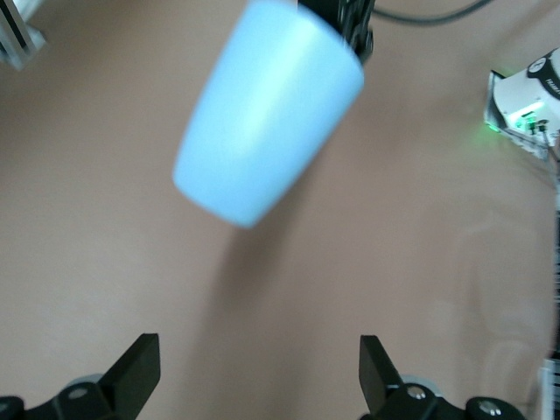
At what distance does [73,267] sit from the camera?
480 mm

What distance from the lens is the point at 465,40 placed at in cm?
94.1

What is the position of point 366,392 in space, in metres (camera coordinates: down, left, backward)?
(0.073, -0.034, -0.137)

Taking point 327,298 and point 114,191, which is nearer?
point 114,191

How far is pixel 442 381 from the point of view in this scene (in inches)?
24.40

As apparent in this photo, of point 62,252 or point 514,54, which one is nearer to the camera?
point 62,252

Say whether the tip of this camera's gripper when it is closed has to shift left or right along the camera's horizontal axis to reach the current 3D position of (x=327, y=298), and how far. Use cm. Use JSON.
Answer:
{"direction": "right", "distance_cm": 8.9}

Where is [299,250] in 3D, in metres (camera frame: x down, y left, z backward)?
(0.065, -0.030, -0.601)

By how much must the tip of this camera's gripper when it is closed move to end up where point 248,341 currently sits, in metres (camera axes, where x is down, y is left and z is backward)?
(0.138, 0.043, -0.365)

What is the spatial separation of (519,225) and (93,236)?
0.90 m

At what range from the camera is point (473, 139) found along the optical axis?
83.9cm

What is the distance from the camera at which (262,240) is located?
584 mm

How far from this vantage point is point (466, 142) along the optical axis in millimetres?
827

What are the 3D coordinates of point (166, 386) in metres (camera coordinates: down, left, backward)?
(0.244, 0.164, -0.477)

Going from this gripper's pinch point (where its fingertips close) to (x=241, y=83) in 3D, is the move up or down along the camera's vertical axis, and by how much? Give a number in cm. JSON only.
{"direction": "up", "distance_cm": 14.2}

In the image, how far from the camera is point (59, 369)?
1.450ft

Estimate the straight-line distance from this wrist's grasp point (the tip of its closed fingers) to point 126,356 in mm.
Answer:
62

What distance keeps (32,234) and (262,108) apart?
445 mm

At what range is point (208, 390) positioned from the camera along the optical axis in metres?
0.49

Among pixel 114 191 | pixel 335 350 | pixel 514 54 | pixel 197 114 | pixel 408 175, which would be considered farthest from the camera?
pixel 514 54

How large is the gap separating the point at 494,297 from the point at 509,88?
551mm

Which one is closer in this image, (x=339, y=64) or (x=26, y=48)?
(x=339, y=64)

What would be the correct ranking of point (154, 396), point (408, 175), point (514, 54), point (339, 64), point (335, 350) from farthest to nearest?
point (514, 54) > point (408, 175) > point (335, 350) > point (154, 396) > point (339, 64)

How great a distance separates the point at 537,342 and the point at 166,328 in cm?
76.3

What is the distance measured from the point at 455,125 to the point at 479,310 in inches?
17.26

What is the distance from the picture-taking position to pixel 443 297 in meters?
0.67

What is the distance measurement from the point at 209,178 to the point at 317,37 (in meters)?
0.11
